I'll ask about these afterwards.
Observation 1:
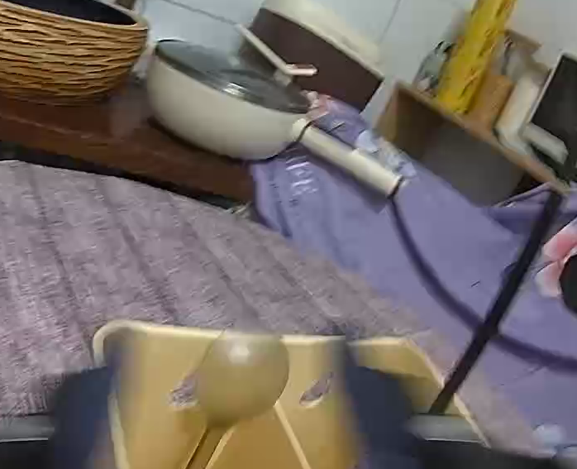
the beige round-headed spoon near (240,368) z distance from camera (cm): 17.2
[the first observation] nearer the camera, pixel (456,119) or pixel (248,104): pixel (248,104)
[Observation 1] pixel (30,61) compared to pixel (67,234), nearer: pixel (67,234)
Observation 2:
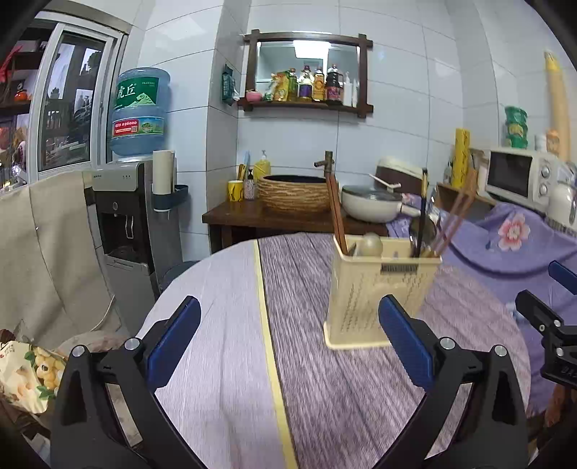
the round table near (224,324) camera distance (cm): 32.7
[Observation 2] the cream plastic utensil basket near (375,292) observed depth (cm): 25.2
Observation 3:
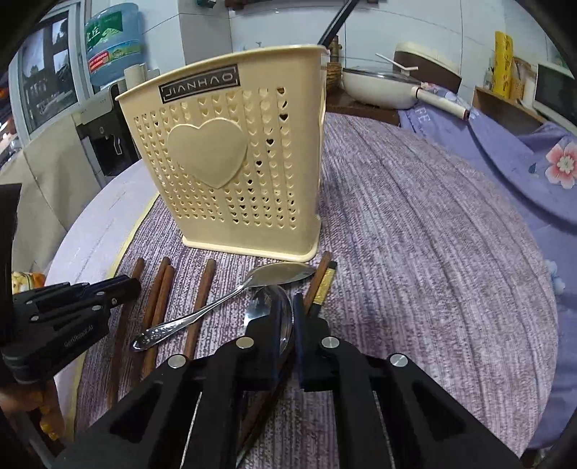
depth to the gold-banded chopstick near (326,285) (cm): 16.1
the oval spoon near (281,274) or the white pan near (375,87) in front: oval spoon
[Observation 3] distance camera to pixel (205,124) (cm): 10.6
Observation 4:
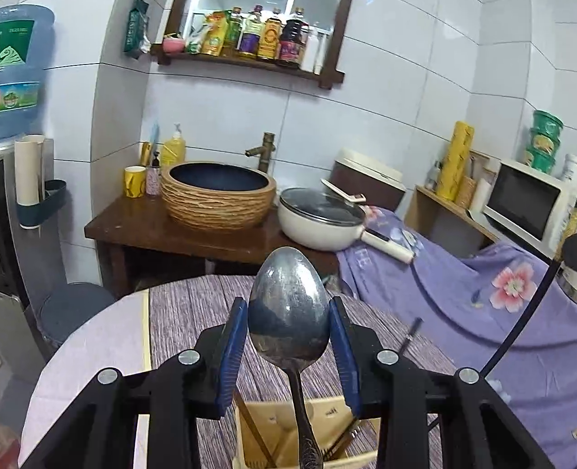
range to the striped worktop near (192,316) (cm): 49.2
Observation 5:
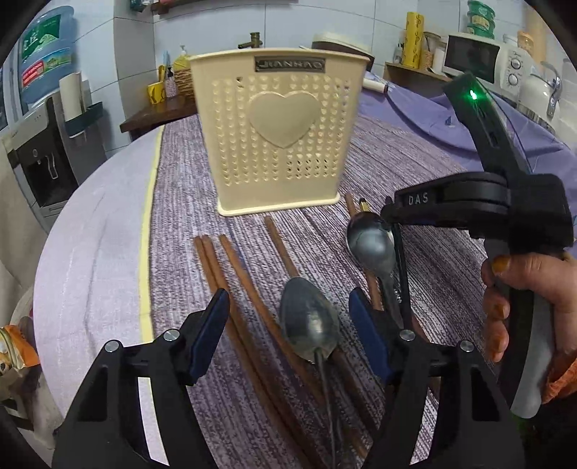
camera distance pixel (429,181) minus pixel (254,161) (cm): -8.4
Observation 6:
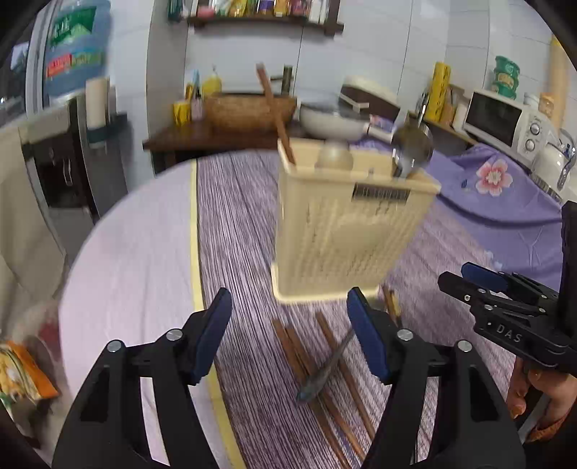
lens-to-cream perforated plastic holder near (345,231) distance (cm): 17.7
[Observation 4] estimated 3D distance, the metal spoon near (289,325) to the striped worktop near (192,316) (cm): 43.9
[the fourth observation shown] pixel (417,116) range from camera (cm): 110.9
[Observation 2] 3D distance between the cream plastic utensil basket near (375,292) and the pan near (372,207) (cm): 65.9
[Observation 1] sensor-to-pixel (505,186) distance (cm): 106.7
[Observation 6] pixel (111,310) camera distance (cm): 18.4
